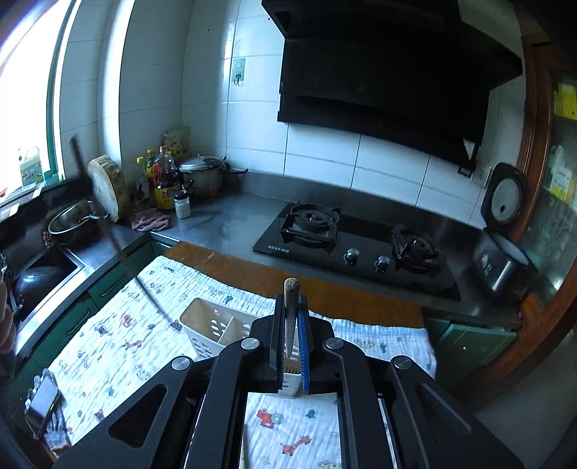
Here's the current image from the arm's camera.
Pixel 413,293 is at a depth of six hundred five millimetres.
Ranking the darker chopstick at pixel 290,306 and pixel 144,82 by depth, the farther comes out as pixel 144,82.
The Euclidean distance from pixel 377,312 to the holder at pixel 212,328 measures three hundred ninety-eight millimetres.
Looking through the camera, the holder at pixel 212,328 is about three hundred fifty-four millimetres away.
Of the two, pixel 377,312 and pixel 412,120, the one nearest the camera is pixel 377,312.
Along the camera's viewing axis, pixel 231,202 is one thousand fifteen millimetres out.
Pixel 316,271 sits six hundred sixty-five millimetres from the camera.
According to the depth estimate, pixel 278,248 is seven hundred thirty-six millimetres from the camera.
